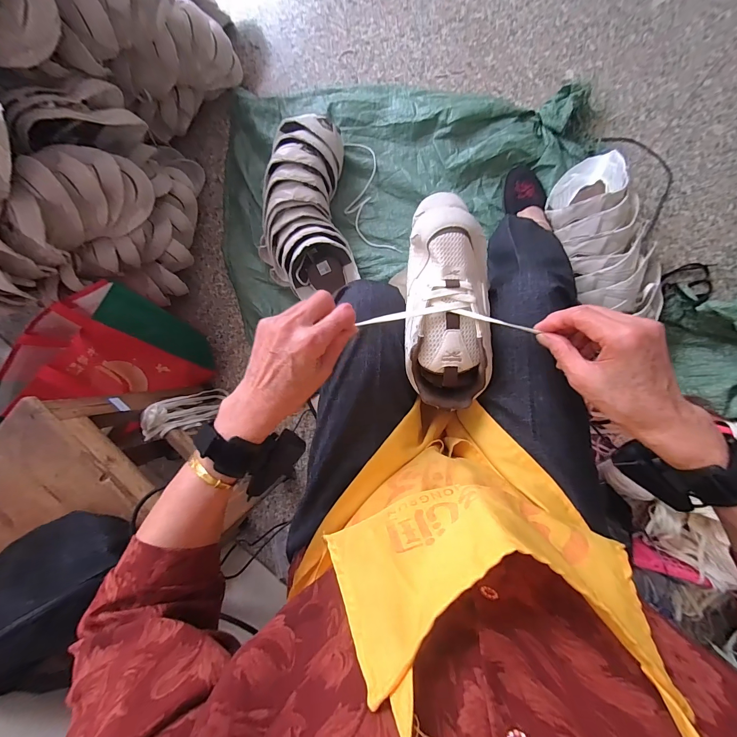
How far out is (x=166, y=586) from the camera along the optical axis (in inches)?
10.65

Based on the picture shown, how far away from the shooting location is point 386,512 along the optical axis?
31.2 centimetres

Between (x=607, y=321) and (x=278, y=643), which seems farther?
(x=607, y=321)

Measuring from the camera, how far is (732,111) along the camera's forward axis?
0.656 meters

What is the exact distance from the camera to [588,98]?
677 millimetres

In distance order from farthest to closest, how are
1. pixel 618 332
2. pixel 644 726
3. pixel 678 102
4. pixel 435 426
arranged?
pixel 678 102 → pixel 435 426 → pixel 618 332 → pixel 644 726

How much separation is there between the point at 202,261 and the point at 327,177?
15.81 inches

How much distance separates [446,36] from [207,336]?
2.959 feet

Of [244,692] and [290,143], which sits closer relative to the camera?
[244,692]

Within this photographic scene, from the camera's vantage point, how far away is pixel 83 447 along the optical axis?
45.3 centimetres

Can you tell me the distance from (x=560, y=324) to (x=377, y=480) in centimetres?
24.8

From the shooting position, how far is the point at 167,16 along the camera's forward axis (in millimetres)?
599

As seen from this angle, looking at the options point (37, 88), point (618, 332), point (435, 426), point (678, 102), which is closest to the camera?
point (618, 332)

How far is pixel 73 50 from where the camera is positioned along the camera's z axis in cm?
52.8

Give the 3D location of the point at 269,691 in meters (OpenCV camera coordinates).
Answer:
(-0.058, 0.190, 0.194)

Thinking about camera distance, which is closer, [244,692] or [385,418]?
[244,692]

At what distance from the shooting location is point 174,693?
0.669 ft

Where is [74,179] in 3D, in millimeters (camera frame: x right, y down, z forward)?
(-487, -312, 546)

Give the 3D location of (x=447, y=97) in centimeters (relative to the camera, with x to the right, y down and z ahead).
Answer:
(17.6, -60.1, 73.2)

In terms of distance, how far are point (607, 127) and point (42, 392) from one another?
1.380 m

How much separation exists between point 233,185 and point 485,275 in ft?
2.364

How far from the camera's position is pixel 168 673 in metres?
0.215

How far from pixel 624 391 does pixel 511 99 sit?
77.3 centimetres
